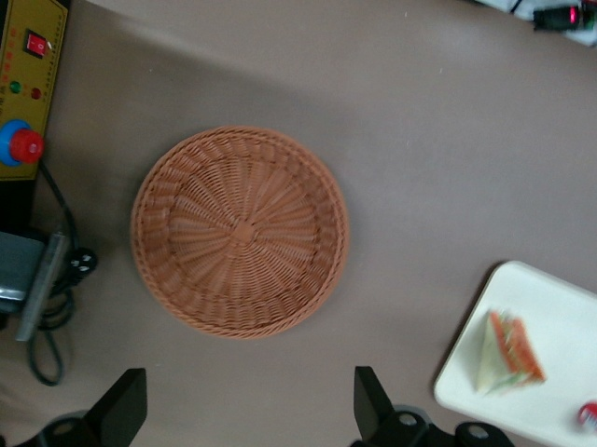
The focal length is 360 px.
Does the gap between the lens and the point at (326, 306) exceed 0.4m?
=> yes
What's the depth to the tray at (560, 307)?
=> 0.591m
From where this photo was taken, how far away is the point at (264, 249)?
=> 0.532m
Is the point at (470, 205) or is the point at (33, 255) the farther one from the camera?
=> the point at (470, 205)
